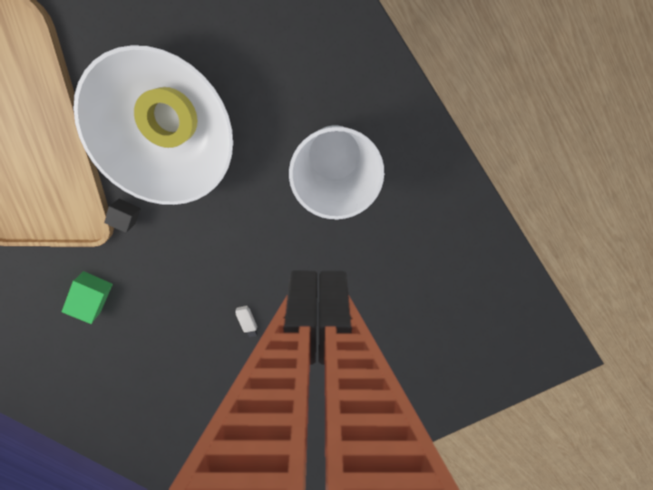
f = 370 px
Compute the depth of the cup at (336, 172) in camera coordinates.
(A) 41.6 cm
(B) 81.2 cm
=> (A) 41.6 cm
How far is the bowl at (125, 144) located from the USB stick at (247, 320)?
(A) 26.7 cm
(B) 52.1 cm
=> (A) 26.7 cm
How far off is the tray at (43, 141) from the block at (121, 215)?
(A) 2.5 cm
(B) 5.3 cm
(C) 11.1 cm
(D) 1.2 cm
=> (C) 11.1 cm
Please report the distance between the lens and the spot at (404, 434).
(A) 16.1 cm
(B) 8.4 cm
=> (B) 8.4 cm
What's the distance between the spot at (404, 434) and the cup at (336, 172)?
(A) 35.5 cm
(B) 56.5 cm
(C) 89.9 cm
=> (A) 35.5 cm
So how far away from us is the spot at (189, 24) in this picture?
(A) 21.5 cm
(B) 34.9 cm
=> (B) 34.9 cm
